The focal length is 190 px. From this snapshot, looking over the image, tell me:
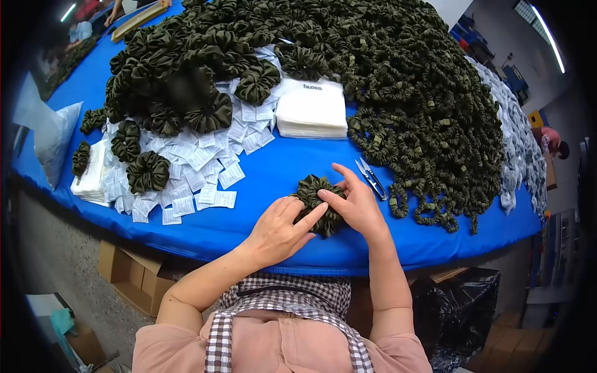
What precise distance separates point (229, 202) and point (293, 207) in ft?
0.412

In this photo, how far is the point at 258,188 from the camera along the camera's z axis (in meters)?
0.353

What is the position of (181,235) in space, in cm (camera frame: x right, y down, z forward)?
(-23.0, 9.4, 31.1)

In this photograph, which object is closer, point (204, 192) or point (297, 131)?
point (204, 192)

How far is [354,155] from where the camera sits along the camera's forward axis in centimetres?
39.6

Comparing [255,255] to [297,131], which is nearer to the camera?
[255,255]

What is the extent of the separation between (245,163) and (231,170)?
0.030 metres

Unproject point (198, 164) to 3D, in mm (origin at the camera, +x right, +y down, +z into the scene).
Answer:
(-185, -41, 314)

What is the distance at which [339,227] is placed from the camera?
0.343 m

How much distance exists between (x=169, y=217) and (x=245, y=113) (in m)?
0.254

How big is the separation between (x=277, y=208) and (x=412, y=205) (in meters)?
0.294

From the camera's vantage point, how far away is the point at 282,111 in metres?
0.369

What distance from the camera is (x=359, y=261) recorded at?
0.378 meters

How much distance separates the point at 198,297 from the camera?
0.255 metres

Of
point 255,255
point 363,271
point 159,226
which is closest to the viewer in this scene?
point 255,255

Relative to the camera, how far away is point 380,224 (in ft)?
0.898

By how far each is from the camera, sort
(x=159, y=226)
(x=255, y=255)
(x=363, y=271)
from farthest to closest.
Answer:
(x=363, y=271) > (x=159, y=226) > (x=255, y=255)

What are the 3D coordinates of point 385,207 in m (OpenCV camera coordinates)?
(0.178, 0.044, 0.373)

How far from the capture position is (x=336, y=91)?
405 millimetres

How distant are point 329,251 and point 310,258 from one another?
0.039 meters

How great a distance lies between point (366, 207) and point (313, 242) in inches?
4.76

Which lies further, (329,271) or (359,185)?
(329,271)

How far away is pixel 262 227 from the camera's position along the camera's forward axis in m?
0.289
